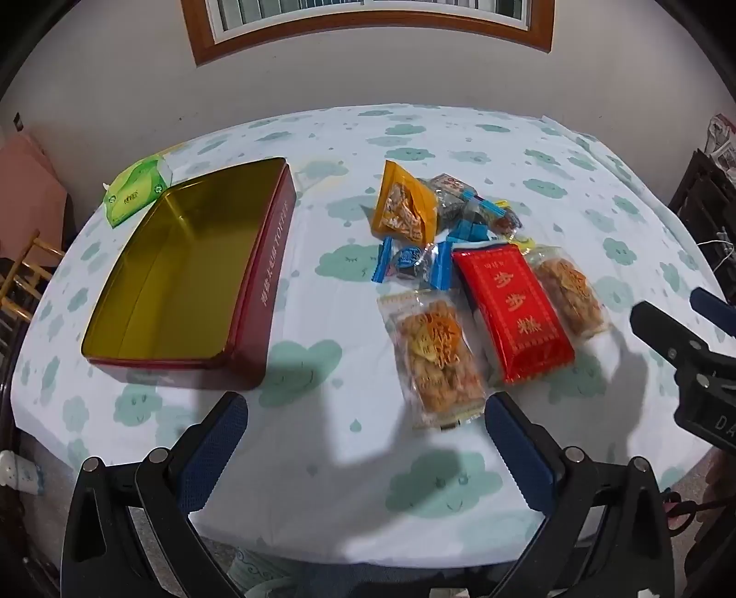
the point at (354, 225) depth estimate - 26.4 cm.
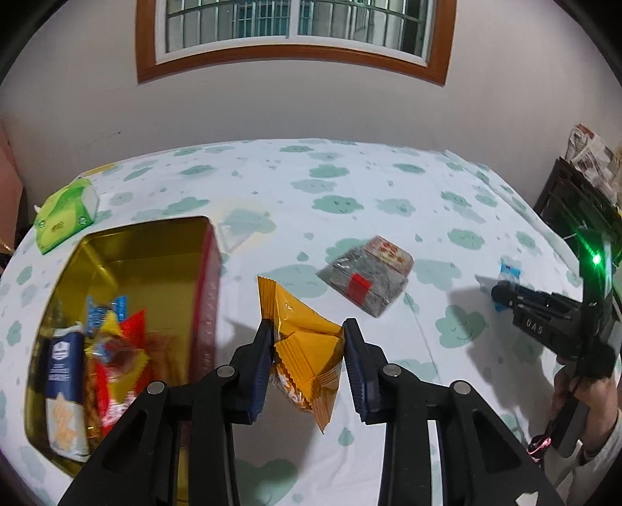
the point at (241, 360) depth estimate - 8.1 cm.
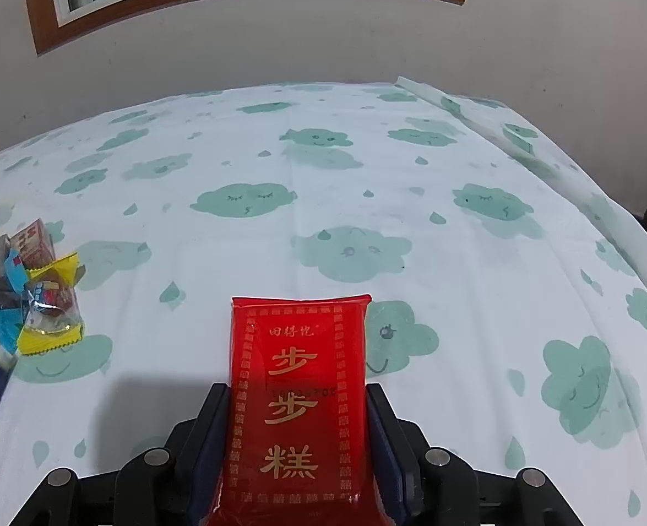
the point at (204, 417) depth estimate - 8.8 cm.
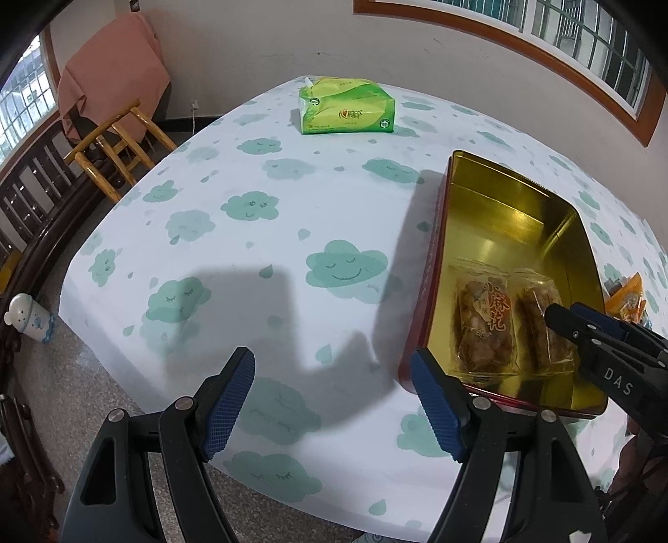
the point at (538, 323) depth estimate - 16.3 cm.
